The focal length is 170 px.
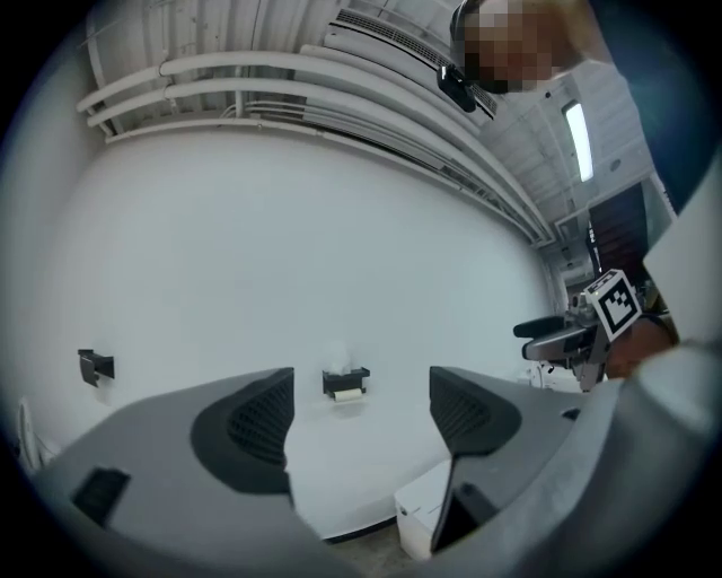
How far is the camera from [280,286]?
0.63 m

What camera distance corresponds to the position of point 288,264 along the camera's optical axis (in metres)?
0.67

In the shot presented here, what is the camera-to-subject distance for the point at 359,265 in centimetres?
79.6

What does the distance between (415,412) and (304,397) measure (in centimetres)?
55.8

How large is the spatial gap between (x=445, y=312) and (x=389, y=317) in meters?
0.40

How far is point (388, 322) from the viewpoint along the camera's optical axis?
783 mm

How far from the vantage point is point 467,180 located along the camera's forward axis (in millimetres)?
1351

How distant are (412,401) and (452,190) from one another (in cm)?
181.2

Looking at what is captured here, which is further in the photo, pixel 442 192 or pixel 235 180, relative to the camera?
pixel 442 192

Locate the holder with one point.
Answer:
(346, 382)

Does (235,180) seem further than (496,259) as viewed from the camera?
No

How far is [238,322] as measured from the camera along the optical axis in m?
0.54

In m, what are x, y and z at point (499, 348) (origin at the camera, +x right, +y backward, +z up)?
(1.142, -1.133, -0.499)

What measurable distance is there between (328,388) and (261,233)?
70.1cm

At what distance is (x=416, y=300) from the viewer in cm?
88.2

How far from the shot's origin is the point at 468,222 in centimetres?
136.8

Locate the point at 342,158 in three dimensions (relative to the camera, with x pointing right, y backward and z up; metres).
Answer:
(-0.122, -0.950, 0.849)

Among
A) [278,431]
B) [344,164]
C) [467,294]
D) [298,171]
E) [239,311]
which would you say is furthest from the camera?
[467,294]
